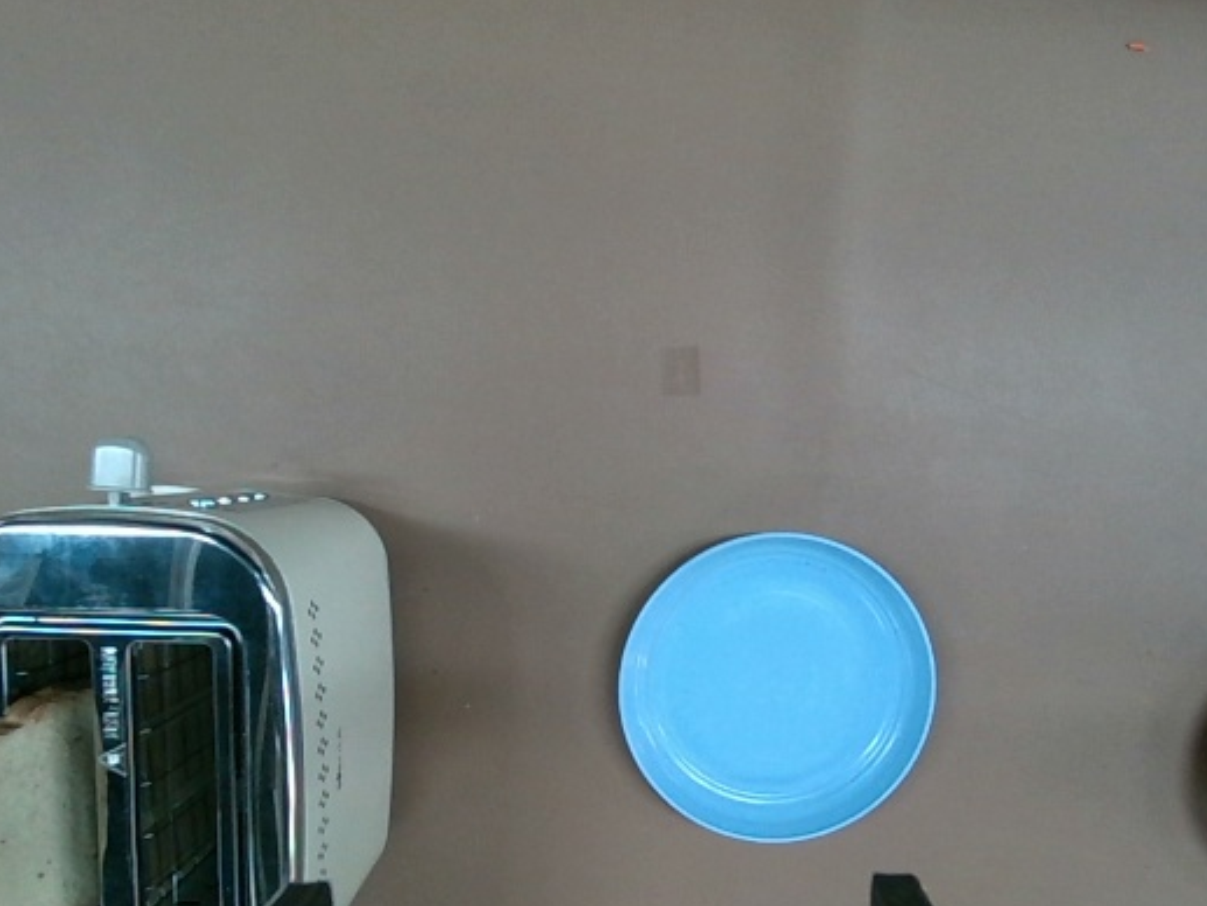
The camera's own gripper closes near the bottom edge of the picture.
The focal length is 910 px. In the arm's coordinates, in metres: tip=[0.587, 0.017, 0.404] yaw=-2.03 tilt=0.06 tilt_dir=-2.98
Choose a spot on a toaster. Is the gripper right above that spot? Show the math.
Toaster: at (220, 615)
Where the gripper would land: (629, 568)
Error right in the image ≈ -0.173 m
Error up in the image ≈ 0.011 m (measured in the arm's xy plane; from this camera angle, the point appears below the landing spot)
Image right, in the arm's axes = (cos(yaw), sin(yaw)) = (cos(-2.03), sin(-2.03)) = (-0.443, -0.896)
Image up, in the arm's axes = (-sin(yaw), cos(yaw)) = (0.896, -0.443)
Move = error right * image right + error up * image up = -0.173 * (-0.443, -0.896) + 0.011 * (0.896, -0.443) = (0.086, 0.150) m
New position = tip + move = (0.587, 0.017) + (0.086, 0.150) = (0.673, 0.167) m
Length of the move = sqrt(0.086^2 + 0.150^2) = 0.173 m
Lined up (within 0.02 m)? 0.173 >= 0.02, so no
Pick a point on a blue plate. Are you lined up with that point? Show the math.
Blue plate: at (780, 685)
Where the gripper would land: (629, 568)
Error right in the image ≈ 0.095 m
Error up in the image ≈ -0.077 m
Image right, in the arm's axes = (cos(yaw), sin(yaw)) = (cos(-2.03), sin(-2.03)) = (-0.443, -0.896)
Image up, in the arm's axes = (-sin(yaw), cos(yaw)) = (0.896, -0.443)
Move = error right * image right + error up * image up = 0.095 * (-0.443, -0.896) + (-0.077) * (0.896, -0.443) = (-0.111, -0.051) m
New position = tip + move = (0.587, 0.017) + (-0.111, -0.051) = (0.476, -0.034) m
Length of the move = sqrt((-0.111)^2 + (-0.051)^2) = 0.122 m
Lined up (within 0.02 m)? 0.122 >= 0.02, so no
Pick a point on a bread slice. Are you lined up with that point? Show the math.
Bread slice: at (12, 804)
Where the gripper would land: (629, 568)
Error right in the image ≈ -0.254 m
Error up in the image ≈ -0.063 m
Image right, in the arm's axes = (cos(yaw), sin(yaw)) = (cos(-2.03), sin(-2.03)) = (-0.443, -0.896)
Image up, in the arm's axes = (-sin(yaw), cos(yaw)) = (0.896, -0.443)
Move = error right * image right + error up * image up = -0.254 * (-0.443, -0.896) + (-0.063) * (0.896, -0.443) = (0.056, 0.255) m
New position = tip + move = (0.587, 0.017) + (0.056, 0.255) = (0.643, 0.272) m
Length of the move = sqrt(0.056^2 + 0.255^2) = 0.261 m
Lined up (within 0.02 m)? 0.261 >= 0.02, so no
